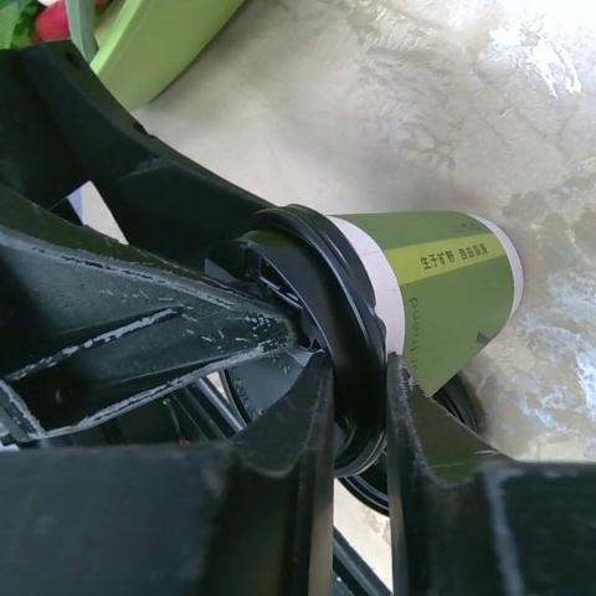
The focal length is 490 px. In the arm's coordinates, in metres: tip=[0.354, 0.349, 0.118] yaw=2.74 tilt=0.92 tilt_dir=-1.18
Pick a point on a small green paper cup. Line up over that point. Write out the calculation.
Small green paper cup: pixel (445, 270)
Spot straight below the gripper: (499, 306)
Gap right in the picture ≈ 0.002 m
Gap up in the picture ≈ 0.023 m
Picture right, in the arm's axes = (cos(yaw), sin(yaw)) = (cos(2.74), sin(2.74)) = (-0.920, 0.391)
Picture up, in the arm's axes = (-sin(yaw), cos(yaw)) = (-0.391, -0.920)
Move = gap right × picture right + gap up × picture up = 0.002 × (-0.920, 0.391) + 0.023 × (-0.391, -0.920) = (-0.011, -0.020) m
Target = tip + move = (0.354, 0.349) + (-0.011, -0.020) = (0.343, 0.329) m
Length of the move = √((-0.011)² + (-0.020)²) = 0.023 m
Lined up already (within 0.02 m)? 0.023 ≥ 0.02, so no
